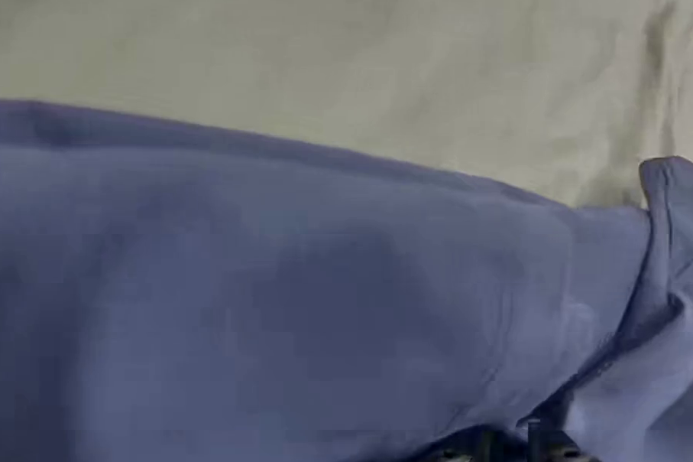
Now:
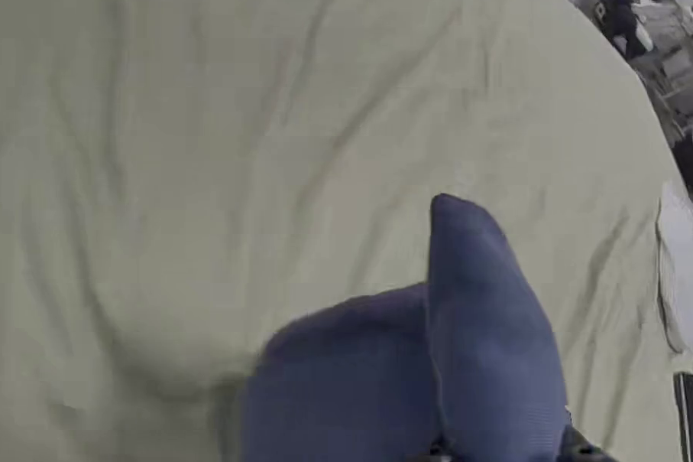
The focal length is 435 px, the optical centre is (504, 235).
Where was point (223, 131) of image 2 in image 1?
out of view
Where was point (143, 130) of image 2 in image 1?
out of view
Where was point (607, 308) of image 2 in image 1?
[678, 98]
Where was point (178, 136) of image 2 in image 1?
out of view
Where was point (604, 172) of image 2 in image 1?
out of view
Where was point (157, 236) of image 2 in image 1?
out of view
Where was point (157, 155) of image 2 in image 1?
out of view
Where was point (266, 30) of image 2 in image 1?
out of view
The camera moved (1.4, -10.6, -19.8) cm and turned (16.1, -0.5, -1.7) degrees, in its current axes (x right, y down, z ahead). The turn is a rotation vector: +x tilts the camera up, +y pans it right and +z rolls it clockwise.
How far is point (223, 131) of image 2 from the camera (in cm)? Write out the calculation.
In image 1: out of view, so can't triangulate
Depth by eye ≈ 24.2 cm
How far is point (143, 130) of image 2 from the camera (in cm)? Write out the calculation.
In image 1: out of view, so can't triangulate
Depth by eye ≈ 19.8 cm
